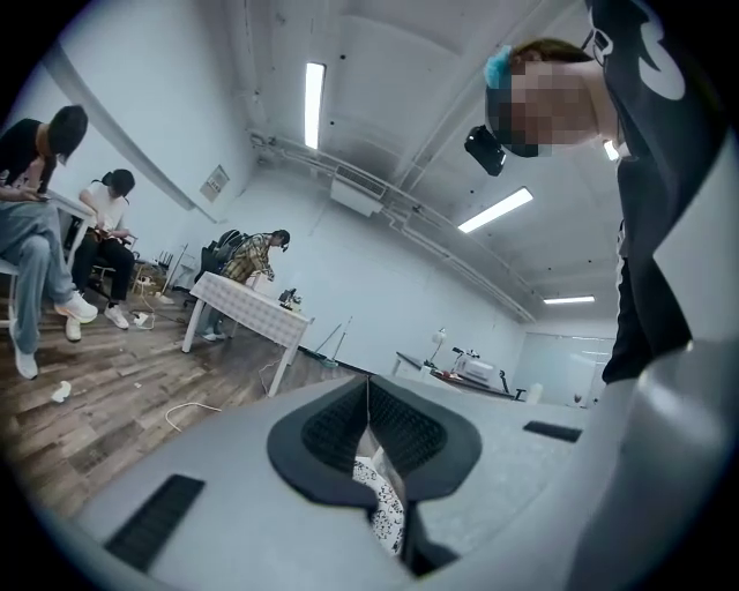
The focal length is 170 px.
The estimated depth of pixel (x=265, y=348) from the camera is 2.27 meters.
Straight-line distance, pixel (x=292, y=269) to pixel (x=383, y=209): 2.00 meters.
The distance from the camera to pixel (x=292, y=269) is 3.03 meters.
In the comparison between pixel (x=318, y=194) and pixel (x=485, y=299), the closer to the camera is pixel (x=318, y=194).
